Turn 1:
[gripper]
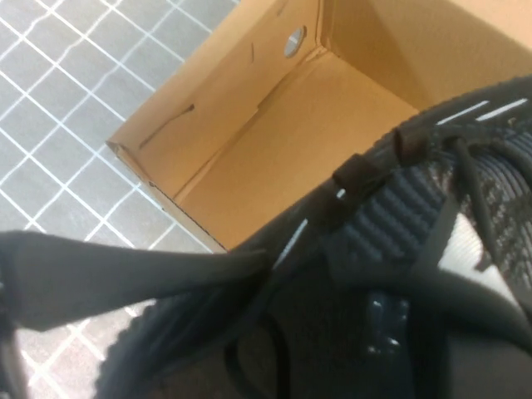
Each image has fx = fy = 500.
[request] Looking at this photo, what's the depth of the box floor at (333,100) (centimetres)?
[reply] roughly 44.2 centimeters
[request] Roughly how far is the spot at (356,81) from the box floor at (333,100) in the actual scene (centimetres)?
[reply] roughly 2.6 centimeters
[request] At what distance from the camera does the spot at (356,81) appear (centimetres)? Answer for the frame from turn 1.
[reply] roughly 44.5 centimeters
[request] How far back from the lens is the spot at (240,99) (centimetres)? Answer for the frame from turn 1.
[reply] roughly 40.0 centimeters
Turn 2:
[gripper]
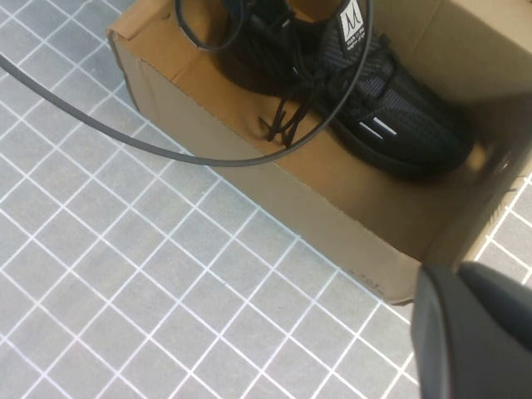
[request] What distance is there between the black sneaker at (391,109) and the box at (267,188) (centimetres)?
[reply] roughly 13.6 centimeters
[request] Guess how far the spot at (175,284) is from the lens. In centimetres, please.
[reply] roughly 45.8 centimeters
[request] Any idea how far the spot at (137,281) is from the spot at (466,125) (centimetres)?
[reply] roughly 34.2 centimeters
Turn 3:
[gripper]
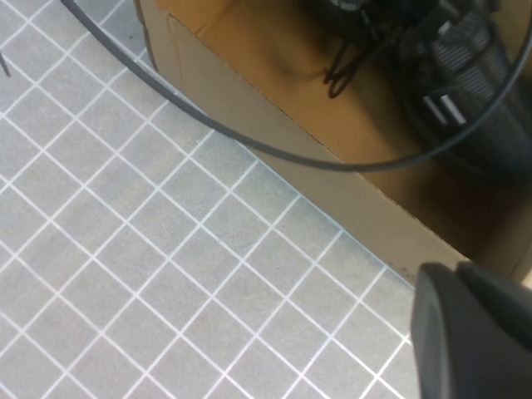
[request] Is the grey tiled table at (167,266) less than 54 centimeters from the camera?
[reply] yes
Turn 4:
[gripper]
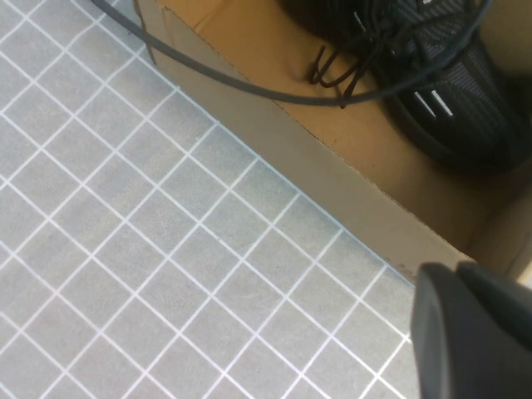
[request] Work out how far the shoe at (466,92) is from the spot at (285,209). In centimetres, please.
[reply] roughly 17.4 centimeters
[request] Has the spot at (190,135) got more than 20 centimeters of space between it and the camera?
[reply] yes
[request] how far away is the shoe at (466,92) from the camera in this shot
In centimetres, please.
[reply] roughly 40.6 centimeters
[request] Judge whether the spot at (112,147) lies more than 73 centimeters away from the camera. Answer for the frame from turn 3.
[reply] no
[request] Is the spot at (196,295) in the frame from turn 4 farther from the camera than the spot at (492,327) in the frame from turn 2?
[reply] yes
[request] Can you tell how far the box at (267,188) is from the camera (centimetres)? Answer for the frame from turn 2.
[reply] roughly 42.2 centimeters
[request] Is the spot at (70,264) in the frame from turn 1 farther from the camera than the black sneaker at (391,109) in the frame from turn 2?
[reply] no
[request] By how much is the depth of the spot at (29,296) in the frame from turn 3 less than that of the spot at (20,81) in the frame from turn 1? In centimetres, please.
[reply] 6.8 centimeters
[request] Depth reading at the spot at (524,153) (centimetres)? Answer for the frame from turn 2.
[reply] roughly 41.6 centimeters
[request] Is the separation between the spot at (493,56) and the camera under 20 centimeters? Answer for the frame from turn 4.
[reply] no
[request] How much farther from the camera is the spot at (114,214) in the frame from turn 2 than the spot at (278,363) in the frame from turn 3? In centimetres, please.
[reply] 7.0 centimeters
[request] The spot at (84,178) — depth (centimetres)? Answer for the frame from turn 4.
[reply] roughly 42.6 centimeters
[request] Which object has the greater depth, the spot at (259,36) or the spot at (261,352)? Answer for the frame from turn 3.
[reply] the spot at (259,36)
